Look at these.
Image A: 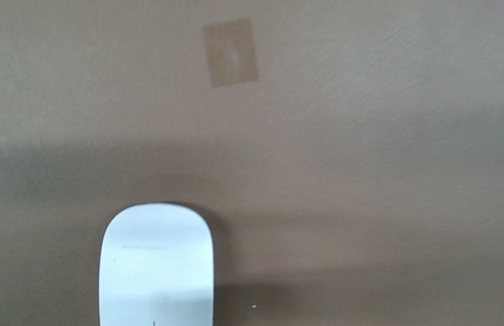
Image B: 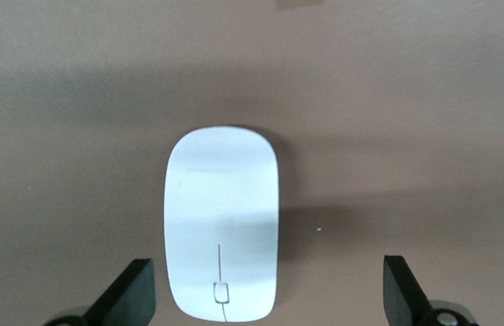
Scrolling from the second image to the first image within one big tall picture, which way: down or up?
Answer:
up
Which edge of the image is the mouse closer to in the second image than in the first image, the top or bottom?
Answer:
top
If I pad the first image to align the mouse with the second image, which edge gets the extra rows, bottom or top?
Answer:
bottom
